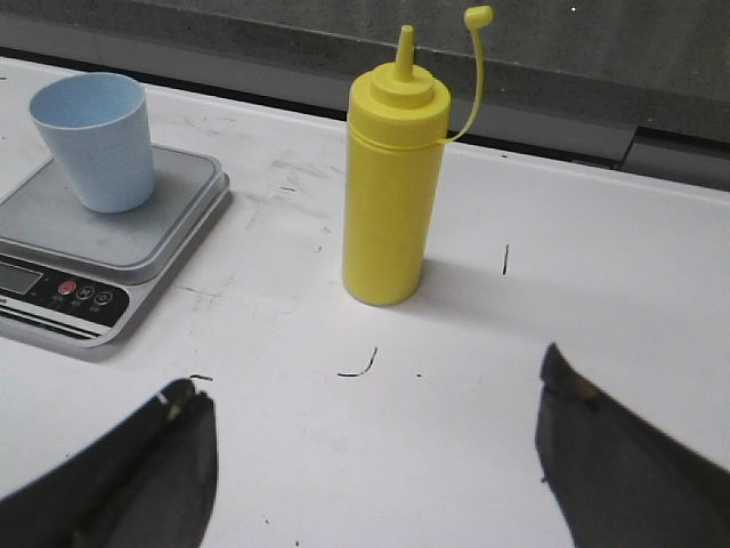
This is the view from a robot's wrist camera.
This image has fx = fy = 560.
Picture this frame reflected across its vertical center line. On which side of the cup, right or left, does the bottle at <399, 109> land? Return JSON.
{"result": "left"}
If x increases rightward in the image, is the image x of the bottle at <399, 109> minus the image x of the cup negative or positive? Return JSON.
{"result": "positive"}
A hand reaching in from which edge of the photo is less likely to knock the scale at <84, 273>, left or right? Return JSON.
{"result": "right"}
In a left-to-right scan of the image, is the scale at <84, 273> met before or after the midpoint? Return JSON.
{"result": "before"}
